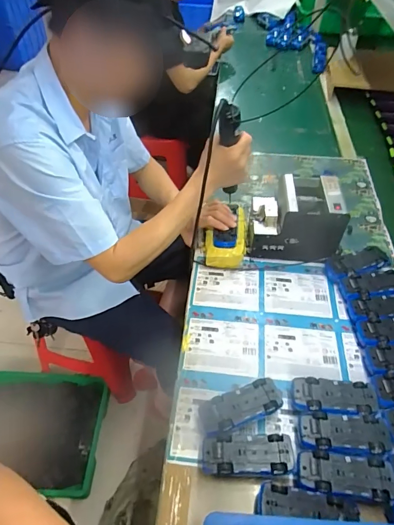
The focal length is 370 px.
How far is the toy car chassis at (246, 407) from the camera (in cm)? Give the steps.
Opposite edges: (199, 423), (280, 390)
Actual span: about 13.7 cm
Span in the image = sqrt((280 - 199)^2 + (423 - 390)^2) = 87 px
Depth = focal length * actual span / span in the image = 370 * 13.7 / 87 = 58.3 cm
